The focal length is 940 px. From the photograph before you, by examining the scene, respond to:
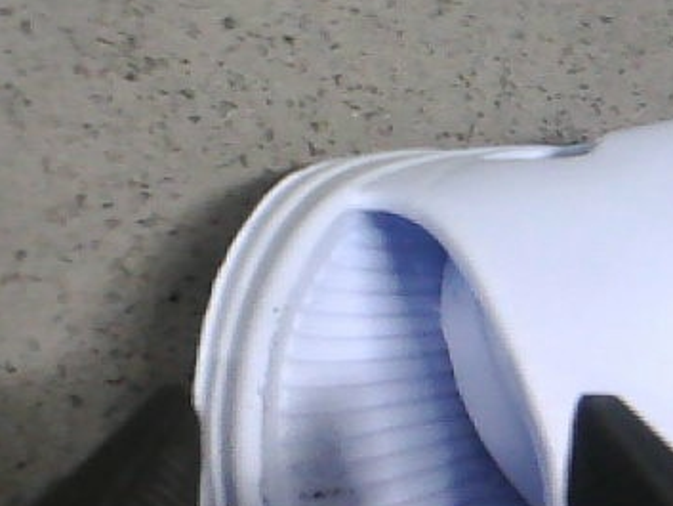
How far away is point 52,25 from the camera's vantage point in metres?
0.182

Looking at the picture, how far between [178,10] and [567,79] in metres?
0.113

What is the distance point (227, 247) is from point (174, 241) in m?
0.011

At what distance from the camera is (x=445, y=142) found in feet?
0.731

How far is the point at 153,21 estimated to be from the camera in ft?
0.635

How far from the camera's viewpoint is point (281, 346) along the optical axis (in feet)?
0.462

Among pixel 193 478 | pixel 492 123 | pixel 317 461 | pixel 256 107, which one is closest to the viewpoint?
pixel 193 478

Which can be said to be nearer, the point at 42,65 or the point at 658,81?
the point at 42,65

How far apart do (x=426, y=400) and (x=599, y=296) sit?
1.32 inches

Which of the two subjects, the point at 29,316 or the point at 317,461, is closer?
the point at 317,461

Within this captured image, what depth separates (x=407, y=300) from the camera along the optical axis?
16.2cm

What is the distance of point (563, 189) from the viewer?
169 mm

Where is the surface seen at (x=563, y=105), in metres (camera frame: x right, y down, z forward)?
(0.062, -0.040, 0.250)

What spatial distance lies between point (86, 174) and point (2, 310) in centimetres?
3.0

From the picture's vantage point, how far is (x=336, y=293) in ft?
0.497

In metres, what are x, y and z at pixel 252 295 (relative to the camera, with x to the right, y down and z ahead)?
(-0.013, 0.006, 0.144)

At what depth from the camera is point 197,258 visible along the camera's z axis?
180mm

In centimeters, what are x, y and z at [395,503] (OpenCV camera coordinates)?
(0.9, 3.8, 14.7)

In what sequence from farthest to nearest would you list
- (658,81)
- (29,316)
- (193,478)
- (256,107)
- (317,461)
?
(658,81)
(256,107)
(29,316)
(317,461)
(193,478)

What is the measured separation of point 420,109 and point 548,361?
93 mm

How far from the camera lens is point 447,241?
0.156 m

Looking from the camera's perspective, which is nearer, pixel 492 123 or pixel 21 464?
pixel 21 464

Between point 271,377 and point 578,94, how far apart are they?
0.499 feet
